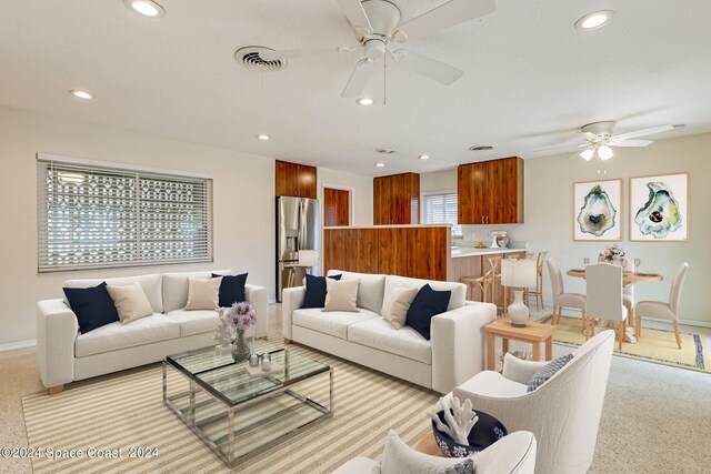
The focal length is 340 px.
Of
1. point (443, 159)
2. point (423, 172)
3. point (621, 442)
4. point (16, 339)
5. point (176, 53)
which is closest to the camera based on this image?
point (621, 442)

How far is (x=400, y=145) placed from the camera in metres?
5.32

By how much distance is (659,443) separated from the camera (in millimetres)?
2129

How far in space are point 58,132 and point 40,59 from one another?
1.73 m

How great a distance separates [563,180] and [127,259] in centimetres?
684

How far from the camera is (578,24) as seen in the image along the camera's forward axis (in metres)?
2.19

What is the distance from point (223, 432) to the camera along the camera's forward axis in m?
2.23

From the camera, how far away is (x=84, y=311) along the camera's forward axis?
119 inches

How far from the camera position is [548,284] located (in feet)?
20.0

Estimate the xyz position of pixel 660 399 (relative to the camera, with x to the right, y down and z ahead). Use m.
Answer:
(2.38, 1.26, 2.69)

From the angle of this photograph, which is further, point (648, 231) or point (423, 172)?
point (423, 172)

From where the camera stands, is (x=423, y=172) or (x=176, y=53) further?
(x=423, y=172)

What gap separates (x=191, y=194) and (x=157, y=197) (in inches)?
18.5

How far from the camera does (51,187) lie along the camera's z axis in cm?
401

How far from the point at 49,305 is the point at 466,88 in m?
4.15

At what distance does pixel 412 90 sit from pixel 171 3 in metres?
2.02

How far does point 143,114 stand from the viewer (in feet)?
12.6

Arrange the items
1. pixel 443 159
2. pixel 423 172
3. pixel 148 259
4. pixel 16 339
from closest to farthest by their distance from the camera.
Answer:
pixel 16 339, pixel 148 259, pixel 443 159, pixel 423 172

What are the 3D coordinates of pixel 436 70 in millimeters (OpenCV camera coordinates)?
(497, -1028, 2125)

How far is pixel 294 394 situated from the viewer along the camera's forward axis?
8.71ft

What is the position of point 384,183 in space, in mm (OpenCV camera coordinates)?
(683, -1236, 7988)

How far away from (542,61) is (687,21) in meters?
0.81

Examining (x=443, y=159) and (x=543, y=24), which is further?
(x=443, y=159)
